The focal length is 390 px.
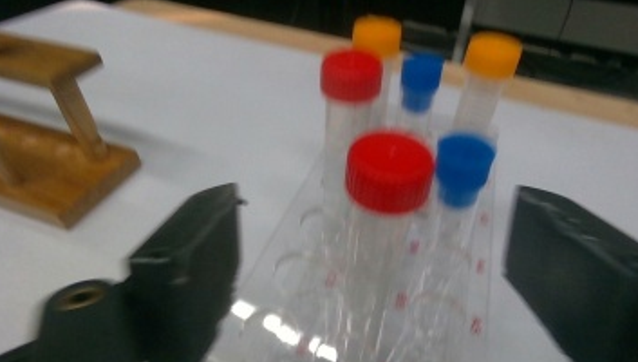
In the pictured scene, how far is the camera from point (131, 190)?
0.880ft

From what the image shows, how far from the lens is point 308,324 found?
0.12 meters

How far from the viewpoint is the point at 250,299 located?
0.13 m

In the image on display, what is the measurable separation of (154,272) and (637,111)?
48.0 centimetres

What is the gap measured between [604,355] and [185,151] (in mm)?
285

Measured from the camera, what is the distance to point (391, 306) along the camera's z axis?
12.6 centimetres

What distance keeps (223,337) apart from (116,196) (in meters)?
0.18

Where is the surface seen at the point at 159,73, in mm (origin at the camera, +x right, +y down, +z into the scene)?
(-157, -106, 396)

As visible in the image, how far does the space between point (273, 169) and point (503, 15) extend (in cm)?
155.3

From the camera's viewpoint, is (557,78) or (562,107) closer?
(562,107)

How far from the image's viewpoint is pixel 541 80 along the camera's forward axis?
169.1 centimetres

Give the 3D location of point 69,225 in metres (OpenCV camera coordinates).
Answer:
(-0.150, 0.027, 0.241)

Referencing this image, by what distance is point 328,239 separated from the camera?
148 mm

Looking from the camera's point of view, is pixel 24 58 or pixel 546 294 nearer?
pixel 546 294

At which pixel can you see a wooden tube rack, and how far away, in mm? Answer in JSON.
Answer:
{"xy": [33, 152], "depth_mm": 275}

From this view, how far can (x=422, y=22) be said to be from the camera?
209.9 centimetres

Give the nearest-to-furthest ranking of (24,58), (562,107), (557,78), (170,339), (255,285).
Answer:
(170,339)
(255,285)
(24,58)
(562,107)
(557,78)

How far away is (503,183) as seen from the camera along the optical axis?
273mm

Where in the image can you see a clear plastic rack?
(295, 333)
